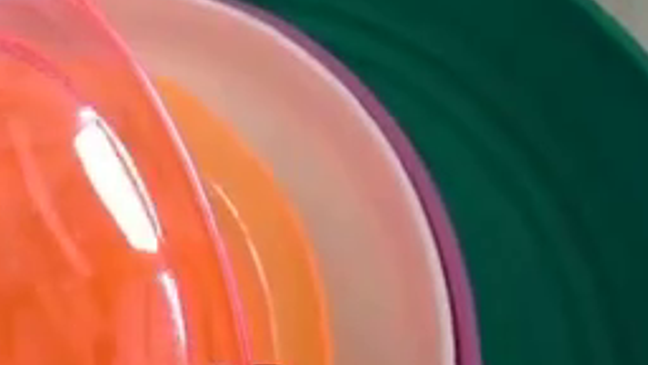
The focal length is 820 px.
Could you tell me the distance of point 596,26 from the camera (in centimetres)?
17.9

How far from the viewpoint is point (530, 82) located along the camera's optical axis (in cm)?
19.1

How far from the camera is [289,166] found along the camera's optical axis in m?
0.178

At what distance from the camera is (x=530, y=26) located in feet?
0.618

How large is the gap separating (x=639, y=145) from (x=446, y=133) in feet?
0.128

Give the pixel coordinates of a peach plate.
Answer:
(363, 226)

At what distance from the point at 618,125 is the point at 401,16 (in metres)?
0.055

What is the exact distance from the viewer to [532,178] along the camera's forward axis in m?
0.188

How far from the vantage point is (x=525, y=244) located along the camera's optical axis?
0.183 metres

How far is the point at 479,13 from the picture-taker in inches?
7.67

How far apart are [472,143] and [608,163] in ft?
0.093

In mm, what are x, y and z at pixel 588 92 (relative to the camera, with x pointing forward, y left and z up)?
(182, -52, 18)

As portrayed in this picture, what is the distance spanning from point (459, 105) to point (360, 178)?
3.8 cm

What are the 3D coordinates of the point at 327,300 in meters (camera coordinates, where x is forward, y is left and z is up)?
(0.167, 0.000, -0.024)

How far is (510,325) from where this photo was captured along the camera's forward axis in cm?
17.5
